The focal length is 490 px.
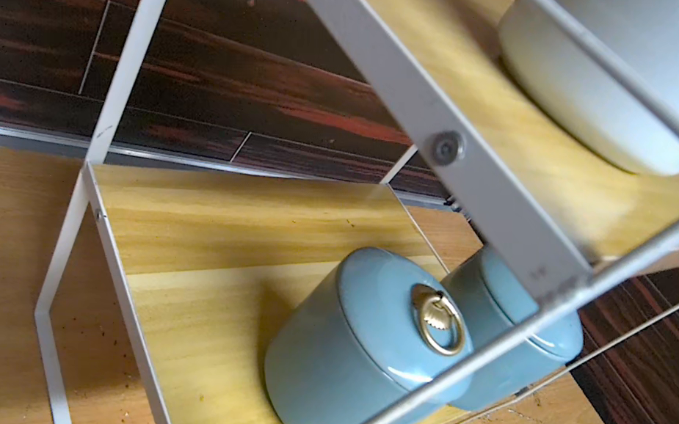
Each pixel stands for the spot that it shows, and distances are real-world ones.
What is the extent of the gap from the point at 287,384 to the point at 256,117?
16.81 inches

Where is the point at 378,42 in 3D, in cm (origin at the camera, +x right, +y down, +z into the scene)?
(0.9, -4.2, 14.2)

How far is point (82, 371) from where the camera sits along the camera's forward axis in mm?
351

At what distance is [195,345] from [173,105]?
357 mm

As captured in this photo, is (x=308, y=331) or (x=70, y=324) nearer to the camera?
(x=308, y=331)

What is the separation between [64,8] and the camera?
1.321 ft

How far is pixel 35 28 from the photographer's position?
40.2 cm

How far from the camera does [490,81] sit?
163mm

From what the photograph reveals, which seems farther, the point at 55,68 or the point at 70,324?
the point at 55,68

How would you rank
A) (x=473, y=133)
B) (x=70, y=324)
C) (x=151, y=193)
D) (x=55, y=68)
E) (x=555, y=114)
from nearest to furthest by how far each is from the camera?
(x=473, y=133)
(x=555, y=114)
(x=151, y=193)
(x=70, y=324)
(x=55, y=68)

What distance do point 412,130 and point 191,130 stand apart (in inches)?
19.25

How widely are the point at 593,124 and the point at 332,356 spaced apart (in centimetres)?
12.2

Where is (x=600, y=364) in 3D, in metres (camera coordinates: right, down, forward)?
(0.377, 0.219, 0.845)

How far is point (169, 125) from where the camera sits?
0.554 metres

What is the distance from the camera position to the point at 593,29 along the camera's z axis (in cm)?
16.0

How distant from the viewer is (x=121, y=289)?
240 mm

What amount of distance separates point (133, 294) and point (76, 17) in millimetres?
300

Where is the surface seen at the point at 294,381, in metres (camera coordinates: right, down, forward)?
(-0.022, 0.076, 0.232)

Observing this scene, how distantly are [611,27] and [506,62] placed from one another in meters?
0.030

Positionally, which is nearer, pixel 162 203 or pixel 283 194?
pixel 162 203

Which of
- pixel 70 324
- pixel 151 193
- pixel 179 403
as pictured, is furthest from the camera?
pixel 70 324

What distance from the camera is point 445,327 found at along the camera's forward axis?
227 mm

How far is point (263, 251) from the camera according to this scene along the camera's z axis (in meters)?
0.323
